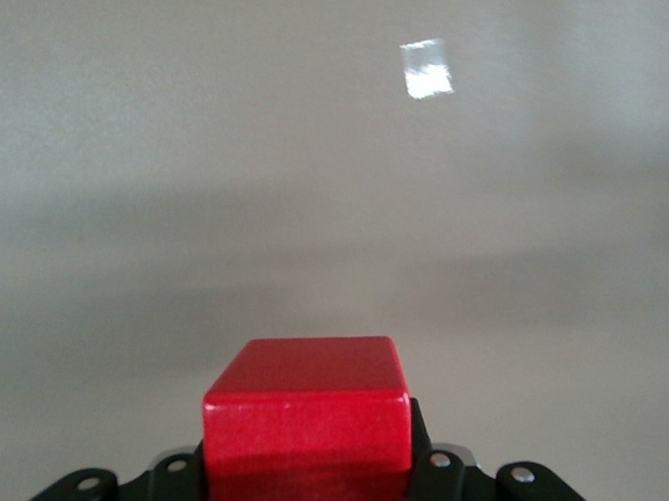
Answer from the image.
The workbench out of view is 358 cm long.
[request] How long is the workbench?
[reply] 358 cm
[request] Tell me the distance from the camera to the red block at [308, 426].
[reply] 10.8 cm.
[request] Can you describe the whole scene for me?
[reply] A glossy red blocky object sits at the bottom centre, with black parts fitted with round metal fasteners on either side of it. Behind it is a plain, smooth greyish surface with soft shadows and reflections. A small shiny silvery patch lies on that surface towards the upper right.
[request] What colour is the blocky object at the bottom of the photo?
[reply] The blocky object is red.
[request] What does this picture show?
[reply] It shows a red block-shaped object between black parts, in front of a plain grey surface with a small shiny patch on it.
